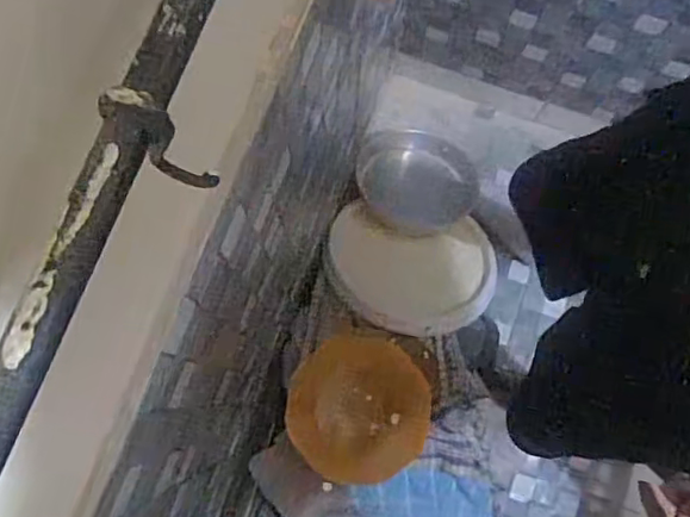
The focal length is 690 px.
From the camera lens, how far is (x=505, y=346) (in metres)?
1.292

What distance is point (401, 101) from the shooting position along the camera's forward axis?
1.370 m

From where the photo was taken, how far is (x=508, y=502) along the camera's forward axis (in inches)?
48.72

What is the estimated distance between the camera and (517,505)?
124.2cm

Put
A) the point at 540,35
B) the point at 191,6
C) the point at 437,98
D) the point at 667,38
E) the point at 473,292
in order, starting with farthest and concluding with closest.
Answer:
the point at 437,98, the point at 473,292, the point at 540,35, the point at 667,38, the point at 191,6

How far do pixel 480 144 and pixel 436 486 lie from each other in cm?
66.1

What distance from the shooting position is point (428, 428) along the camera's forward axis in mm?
1147

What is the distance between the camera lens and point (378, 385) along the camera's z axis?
3.779ft

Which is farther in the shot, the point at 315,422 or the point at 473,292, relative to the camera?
the point at 473,292

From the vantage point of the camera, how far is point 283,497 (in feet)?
3.585

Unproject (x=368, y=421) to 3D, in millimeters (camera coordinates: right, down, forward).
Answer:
(39, 267, 1135)

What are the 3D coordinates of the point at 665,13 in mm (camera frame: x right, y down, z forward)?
(445, -340, 964)

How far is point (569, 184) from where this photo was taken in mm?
753

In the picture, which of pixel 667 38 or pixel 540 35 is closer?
pixel 667 38

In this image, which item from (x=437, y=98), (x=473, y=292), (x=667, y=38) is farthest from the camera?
(x=437, y=98)

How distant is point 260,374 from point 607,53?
0.754m

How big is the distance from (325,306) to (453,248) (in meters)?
0.268

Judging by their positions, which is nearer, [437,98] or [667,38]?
[667,38]

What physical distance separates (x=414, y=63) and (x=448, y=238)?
34.5 centimetres

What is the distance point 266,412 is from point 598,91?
0.795 metres

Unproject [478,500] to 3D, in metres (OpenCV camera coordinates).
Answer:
(0.228, 0.414, 1.180)

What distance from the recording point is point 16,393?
0.659ft

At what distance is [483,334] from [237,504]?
1.634 feet
